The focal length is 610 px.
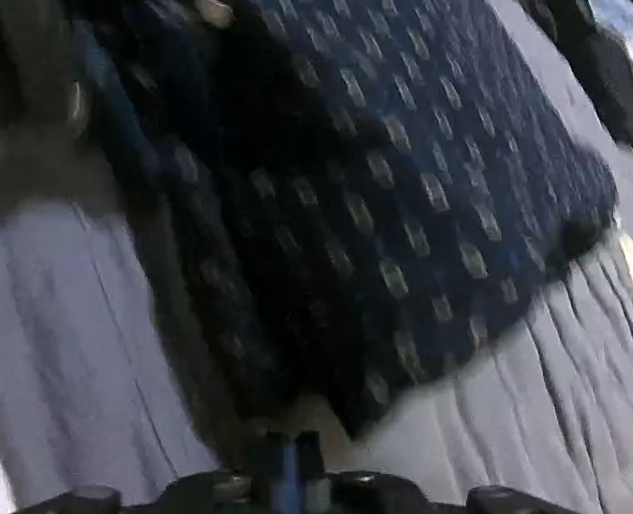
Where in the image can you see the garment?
(384, 174)

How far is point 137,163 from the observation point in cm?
17.1

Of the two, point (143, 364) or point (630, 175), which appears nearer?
point (143, 364)

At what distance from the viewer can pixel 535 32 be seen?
709 mm

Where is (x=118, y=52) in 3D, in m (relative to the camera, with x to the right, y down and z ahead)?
(-0.055, -0.059, 0.165)

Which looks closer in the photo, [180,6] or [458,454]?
[180,6]

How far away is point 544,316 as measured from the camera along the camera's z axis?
32.8 centimetres

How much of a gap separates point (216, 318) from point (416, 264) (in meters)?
0.057

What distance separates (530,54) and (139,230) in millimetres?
577

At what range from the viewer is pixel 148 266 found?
17.3 cm

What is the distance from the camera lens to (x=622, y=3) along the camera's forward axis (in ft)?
2.762

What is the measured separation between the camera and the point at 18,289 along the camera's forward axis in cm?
14.6

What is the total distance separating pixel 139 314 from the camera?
165mm

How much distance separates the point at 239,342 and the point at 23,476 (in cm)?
6.6

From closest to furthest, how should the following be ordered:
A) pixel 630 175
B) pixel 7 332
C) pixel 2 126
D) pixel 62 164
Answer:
1. pixel 2 126
2. pixel 7 332
3. pixel 62 164
4. pixel 630 175

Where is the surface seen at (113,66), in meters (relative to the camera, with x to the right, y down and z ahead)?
(-0.058, -0.056, 0.167)

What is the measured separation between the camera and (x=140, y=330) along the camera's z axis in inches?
6.43

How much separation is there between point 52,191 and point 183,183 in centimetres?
3.8
